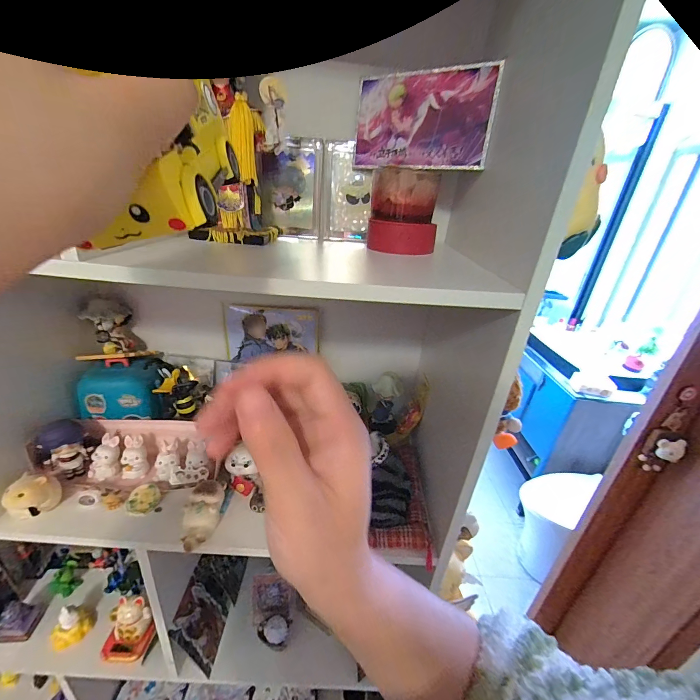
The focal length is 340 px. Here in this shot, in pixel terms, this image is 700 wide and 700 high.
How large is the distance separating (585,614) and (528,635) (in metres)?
1.584

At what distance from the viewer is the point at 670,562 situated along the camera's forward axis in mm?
1222

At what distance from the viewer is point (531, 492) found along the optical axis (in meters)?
1.731

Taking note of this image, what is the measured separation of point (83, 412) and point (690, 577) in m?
1.910

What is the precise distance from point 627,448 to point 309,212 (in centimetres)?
126.0

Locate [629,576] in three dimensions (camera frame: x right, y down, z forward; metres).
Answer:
(1.057, 0.856, 1.288)

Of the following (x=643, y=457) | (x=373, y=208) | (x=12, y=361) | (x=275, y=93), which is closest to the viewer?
(x=275, y=93)

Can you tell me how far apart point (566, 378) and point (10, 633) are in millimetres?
2264

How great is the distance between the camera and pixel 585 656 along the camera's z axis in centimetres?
133.9

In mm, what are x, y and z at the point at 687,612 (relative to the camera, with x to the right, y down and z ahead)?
(1254, 976, 1266)

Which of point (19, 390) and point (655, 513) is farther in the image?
point (655, 513)

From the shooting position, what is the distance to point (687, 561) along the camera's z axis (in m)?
1.212

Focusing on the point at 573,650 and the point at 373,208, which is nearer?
the point at 373,208

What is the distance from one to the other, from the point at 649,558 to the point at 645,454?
0.506 m

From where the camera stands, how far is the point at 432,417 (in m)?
0.503

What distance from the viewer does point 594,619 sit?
1.341m

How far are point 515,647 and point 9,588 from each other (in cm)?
73.9

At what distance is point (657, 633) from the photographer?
1.302 meters

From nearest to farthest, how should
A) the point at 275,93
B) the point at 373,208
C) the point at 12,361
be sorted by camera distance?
1. the point at 275,93
2. the point at 373,208
3. the point at 12,361

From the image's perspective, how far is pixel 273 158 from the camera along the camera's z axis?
40.6 cm

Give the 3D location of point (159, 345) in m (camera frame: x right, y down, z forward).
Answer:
(-0.290, -0.007, 0.516)

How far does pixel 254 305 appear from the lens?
19.02 inches

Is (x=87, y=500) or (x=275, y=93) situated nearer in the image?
(x=275, y=93)
